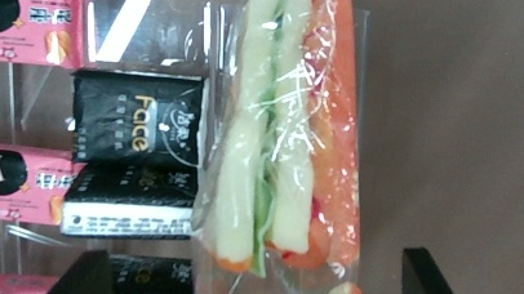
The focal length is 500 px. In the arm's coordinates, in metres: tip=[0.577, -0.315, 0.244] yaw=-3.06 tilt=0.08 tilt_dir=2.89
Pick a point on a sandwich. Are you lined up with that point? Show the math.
Sandwich: at (284, 195)
Spot straight below the gripper: (260, 194)
Error right in the image ≈ 0.010 m
Error up in the image ≈ -0.001 m
Image right, in the arm's axes = (cos(yaw), sin(yaw)) = (cos(-3.06), sin(-3.06)) = (-0.997, -0.082)
Image up, in the arm's axes = (-sin(yaw), cos(yaw)) = (0.082, -0.997)
Move = error right × image right + error up × image up = 0.010 × (-0.997, -0.082) + (-0.001) × (0.082, -0.997) = (-0.010, 0.000) m
New position = tip + move = (0.577, -0.315) + (-0.010, 0.000) = (0.567, -0.315) m
Distance to move = √((-0.010)² + 0.000²) = 0.010 m
Lined up (within 0.02 m)? 0.010 < 0.02, so yes
